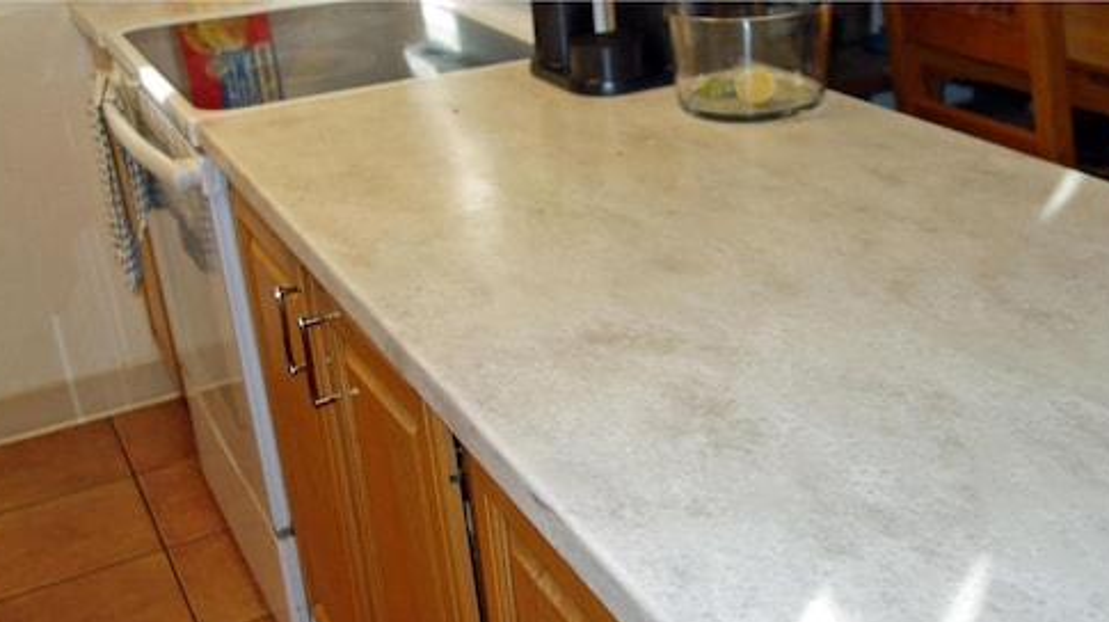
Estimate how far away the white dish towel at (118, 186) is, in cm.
239.3
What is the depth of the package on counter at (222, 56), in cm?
216.4
